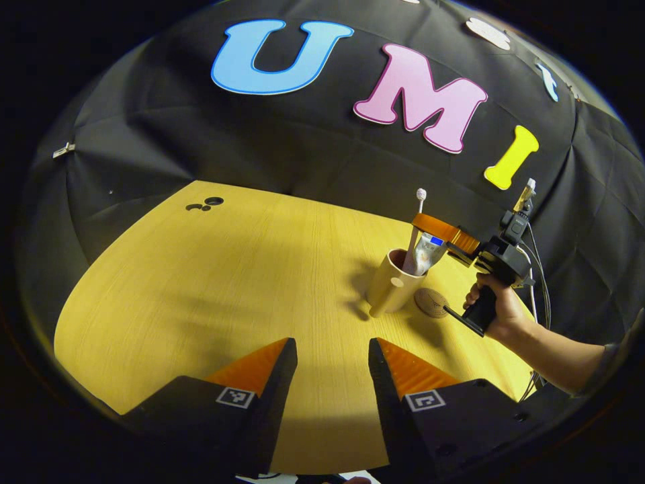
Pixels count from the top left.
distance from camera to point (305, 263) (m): 0.420
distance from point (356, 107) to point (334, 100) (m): 0.059
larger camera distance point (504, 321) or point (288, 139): point (288, 139)
